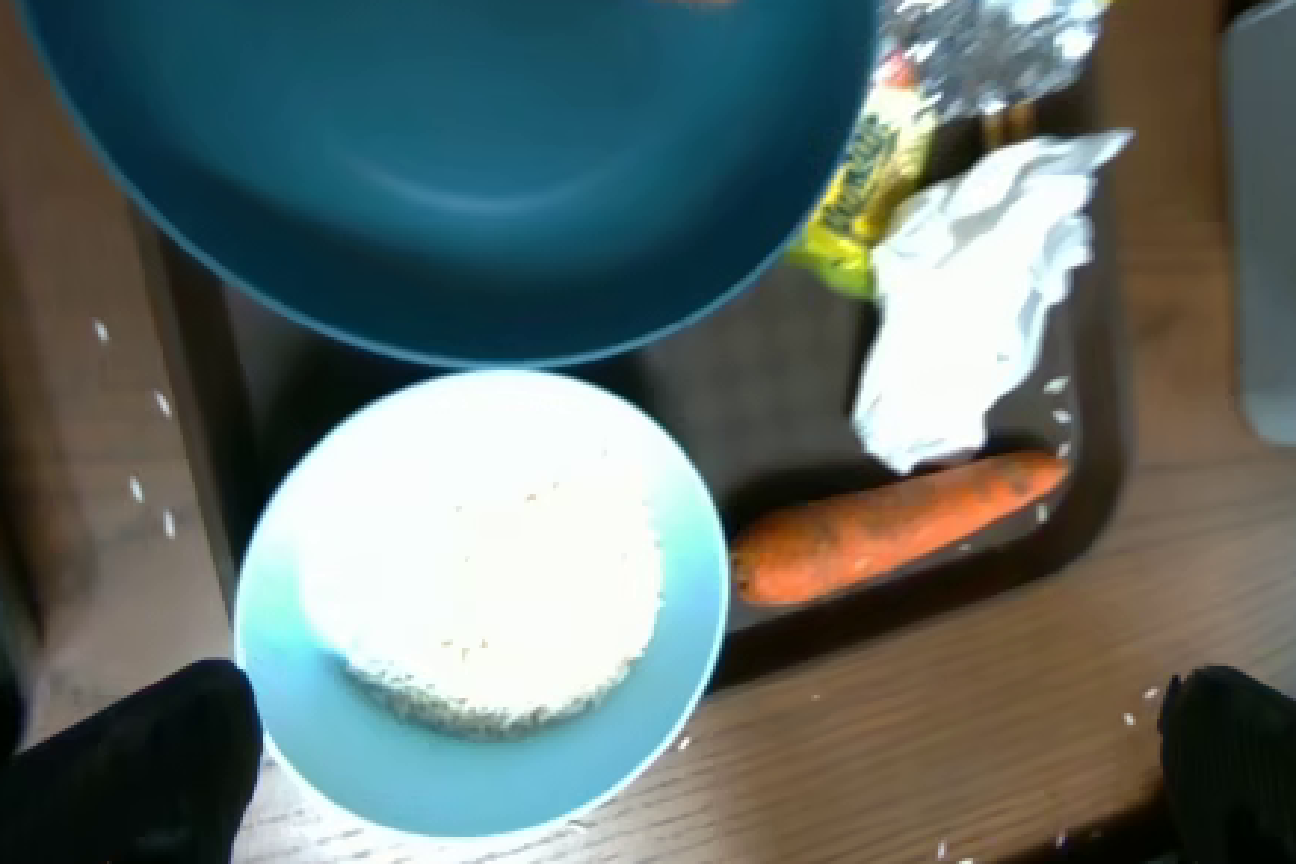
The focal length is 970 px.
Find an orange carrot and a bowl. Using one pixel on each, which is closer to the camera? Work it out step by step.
Orange carrot: at (827, 542), depth ≈ 29.1 cm
Bowl: at (433, 785), depth ≈ 25.2 cm
Comparison: 25.2 < 29.1
Closer to the camera: bowl
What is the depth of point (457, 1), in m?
0.264
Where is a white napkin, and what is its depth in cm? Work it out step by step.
Position in the image: (986, 244)
Edge pixels: (877, 458), (1041, 139)
Apparent span = √((1041 - 877)² + (458 - 139)²) = 359 px
Real span ≈ 11.7 cm
Depth = focal length · real span / apparent span = 970 · 11.7 / 359 = 31.6 cm
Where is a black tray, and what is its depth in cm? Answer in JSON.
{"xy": [744, 386], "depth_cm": 30.8}
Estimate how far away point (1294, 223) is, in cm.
36.1
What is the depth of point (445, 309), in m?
0.247
